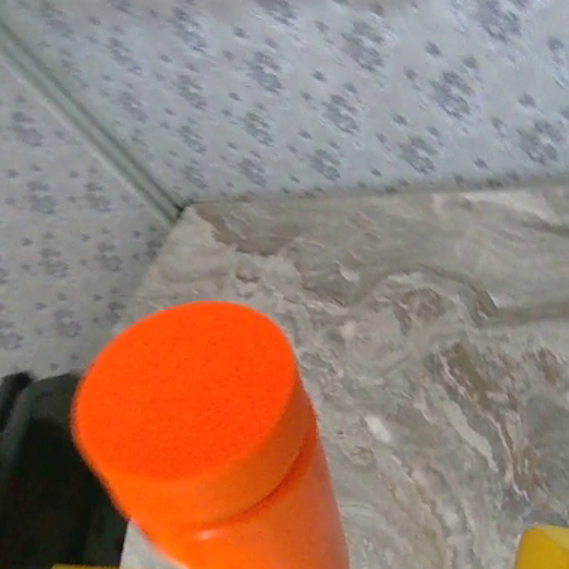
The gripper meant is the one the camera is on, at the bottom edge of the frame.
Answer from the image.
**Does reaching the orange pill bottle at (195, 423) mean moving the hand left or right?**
Left

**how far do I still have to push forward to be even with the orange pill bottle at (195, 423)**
Approximately 31 millimeters

